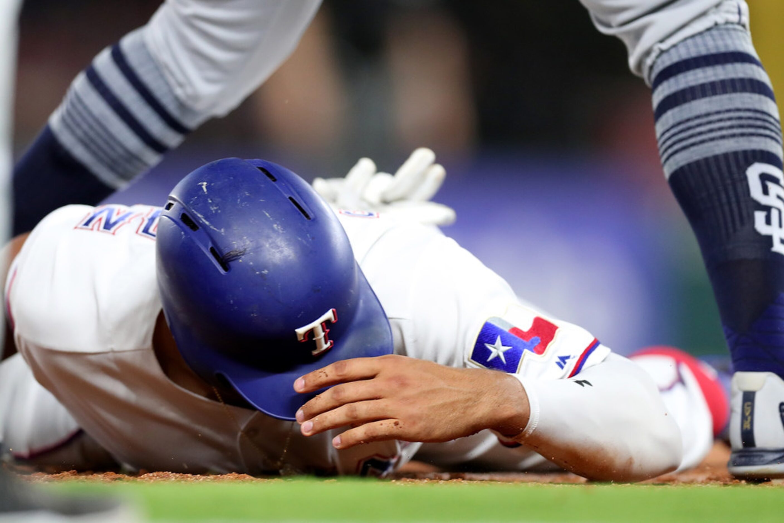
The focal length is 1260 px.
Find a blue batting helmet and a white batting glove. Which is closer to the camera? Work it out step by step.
Blue batting helmet: at (262, 283), depth ≈ 102.8 cm
White batting glove: at (391, 190), depth ≈ 160.5 cm
Depths: 102.8 < 160.5
Closer to the camera: blue batting helmet
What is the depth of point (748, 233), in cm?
114.2
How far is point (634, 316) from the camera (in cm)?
208.5
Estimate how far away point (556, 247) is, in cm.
216.2
